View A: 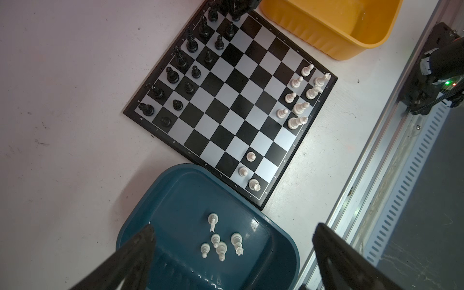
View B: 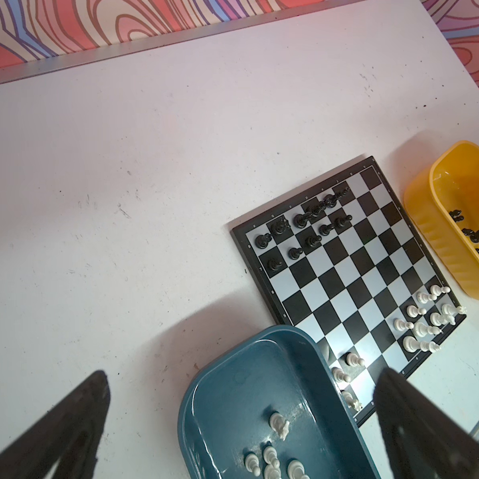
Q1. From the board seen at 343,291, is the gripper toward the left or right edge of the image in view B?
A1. Left.

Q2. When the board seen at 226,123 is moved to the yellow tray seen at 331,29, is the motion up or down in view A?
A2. Up.

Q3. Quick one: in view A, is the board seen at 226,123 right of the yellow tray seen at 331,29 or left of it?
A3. Left.

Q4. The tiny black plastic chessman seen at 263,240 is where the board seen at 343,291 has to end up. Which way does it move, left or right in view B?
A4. Left.

